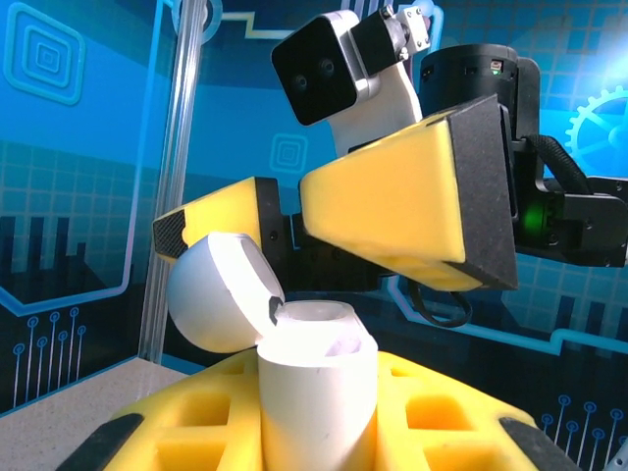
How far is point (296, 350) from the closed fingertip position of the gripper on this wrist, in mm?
33

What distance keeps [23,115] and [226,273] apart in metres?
0.65

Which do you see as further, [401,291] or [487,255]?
[401,291]

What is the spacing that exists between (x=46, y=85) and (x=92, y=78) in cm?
8.3

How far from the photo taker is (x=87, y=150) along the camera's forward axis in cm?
64.9

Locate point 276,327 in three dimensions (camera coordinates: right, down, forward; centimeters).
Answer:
(-0.7, 1.8, 7.6)

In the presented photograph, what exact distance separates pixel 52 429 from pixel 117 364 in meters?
0.23

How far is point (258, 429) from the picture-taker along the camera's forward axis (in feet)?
0.21

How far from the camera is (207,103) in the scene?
0.81 m

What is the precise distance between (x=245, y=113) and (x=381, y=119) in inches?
25.77

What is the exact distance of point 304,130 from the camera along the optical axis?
2.451 feet

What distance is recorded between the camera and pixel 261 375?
0.205 ft

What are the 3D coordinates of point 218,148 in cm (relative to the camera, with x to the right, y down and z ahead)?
(-20.2, -18.3, 80.7)

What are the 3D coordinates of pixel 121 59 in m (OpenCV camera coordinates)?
(-0.347, -0.316, 0.681)

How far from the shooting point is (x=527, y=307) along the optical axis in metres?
0.63

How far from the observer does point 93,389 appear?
66.6cm

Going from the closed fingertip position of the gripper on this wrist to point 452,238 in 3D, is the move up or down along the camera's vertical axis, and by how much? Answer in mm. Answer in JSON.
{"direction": "up", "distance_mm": 33}

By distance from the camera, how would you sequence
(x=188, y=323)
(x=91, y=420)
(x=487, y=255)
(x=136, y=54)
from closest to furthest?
1. (x=188, y=323)
2. (x=487, y=255)
3. (x=91, y=420)
4. (x=136, y=54)

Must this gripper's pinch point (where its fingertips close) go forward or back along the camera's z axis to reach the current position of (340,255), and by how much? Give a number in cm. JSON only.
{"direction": "forward", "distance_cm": 9.5}

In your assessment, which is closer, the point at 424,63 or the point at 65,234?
the point at 424,63

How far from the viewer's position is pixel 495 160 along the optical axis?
105 millimetres

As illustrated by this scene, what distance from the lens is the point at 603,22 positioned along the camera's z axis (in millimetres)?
588

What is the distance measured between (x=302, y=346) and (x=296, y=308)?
0.067ft

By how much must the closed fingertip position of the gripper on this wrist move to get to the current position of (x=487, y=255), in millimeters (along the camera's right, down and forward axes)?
(43, -29, 4)

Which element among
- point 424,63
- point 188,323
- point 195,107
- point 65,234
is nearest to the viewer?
point 188,323

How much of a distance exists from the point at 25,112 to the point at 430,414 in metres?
0.68

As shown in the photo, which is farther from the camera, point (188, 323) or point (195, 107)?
point (195, 107)
